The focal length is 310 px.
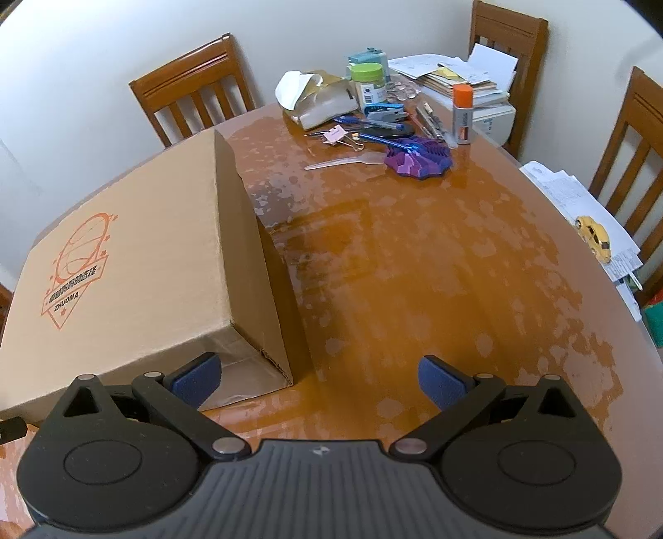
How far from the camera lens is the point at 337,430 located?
0.202 m

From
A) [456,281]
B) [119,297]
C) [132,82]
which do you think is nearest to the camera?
[119,297]

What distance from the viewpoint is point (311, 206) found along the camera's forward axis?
13.23 inches

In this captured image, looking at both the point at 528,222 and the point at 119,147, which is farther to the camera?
the point at 119,147

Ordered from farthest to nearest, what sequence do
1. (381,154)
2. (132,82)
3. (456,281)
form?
(132,82), (381,154), (456,281)

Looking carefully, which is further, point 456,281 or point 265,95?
point 265,95

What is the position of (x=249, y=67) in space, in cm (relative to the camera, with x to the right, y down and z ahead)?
(-25.4, -77.8, 89.2)

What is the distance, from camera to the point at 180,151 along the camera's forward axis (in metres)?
0.255

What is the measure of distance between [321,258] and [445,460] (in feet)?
0.823

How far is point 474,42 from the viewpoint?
0.809 meters

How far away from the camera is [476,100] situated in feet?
2.348

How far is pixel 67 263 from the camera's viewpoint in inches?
8.10

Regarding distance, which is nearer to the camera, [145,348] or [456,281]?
[145,348]

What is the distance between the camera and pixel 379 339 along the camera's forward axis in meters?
0.235

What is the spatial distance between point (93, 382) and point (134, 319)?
0.090 meters

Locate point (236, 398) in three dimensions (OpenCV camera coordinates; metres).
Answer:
(-0.064, 0.086, 0.218)

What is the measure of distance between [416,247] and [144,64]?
114.6 cm

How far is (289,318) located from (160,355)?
0.135 m

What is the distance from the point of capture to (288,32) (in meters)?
0.811

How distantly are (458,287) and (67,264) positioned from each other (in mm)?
343

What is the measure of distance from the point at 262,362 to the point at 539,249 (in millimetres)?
265

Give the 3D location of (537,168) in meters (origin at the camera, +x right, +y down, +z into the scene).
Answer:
(0.548, -0.293, 0.598)

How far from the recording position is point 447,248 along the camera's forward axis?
26.7cm
